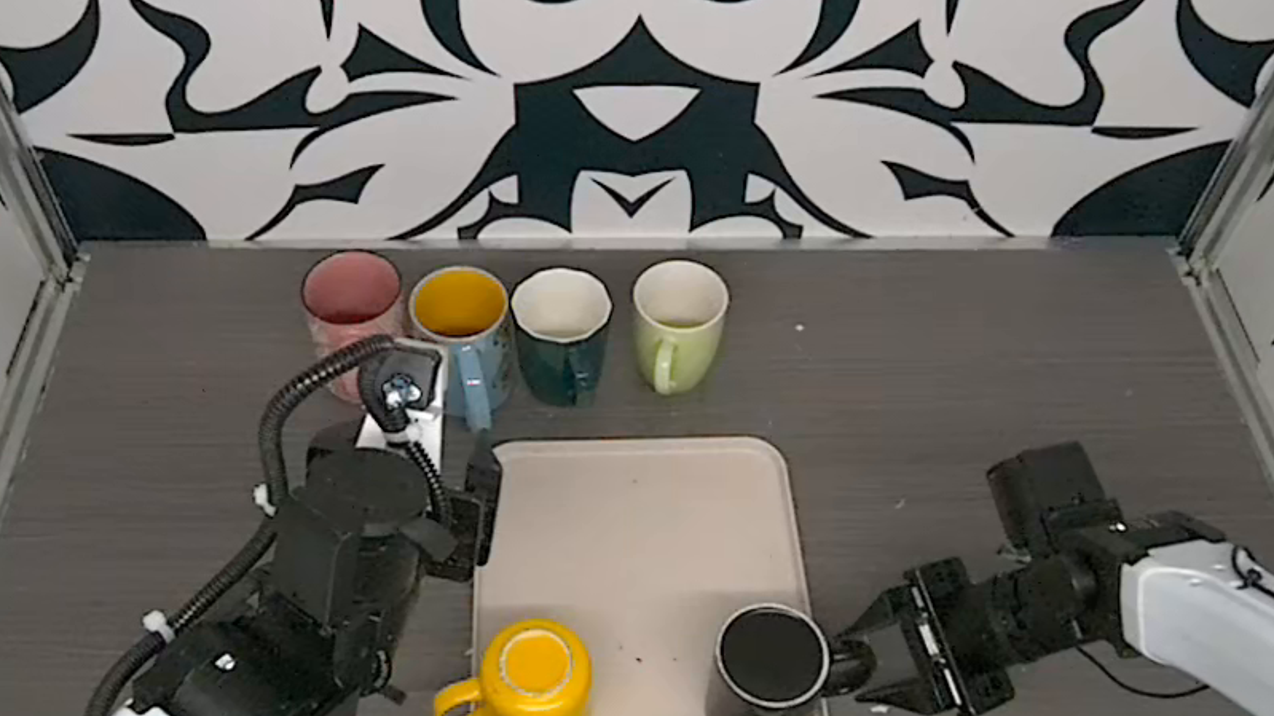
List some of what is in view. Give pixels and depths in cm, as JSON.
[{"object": "yellow mug", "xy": [534, 680], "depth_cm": 83.7}, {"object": "dark green mug", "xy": [562, 354], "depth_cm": 102.8}, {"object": "black mug", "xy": [777, 659], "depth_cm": 84.8}, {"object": "beige serving tray", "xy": [638, 549], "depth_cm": 101.3}]
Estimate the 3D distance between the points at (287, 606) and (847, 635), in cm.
44.2
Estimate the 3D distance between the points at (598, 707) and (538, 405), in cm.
28.7
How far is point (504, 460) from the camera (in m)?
1.057
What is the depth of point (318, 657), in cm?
57.3
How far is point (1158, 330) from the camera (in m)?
1.202
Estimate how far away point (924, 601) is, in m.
0.798
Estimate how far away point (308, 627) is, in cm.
56.9
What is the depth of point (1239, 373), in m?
1.199
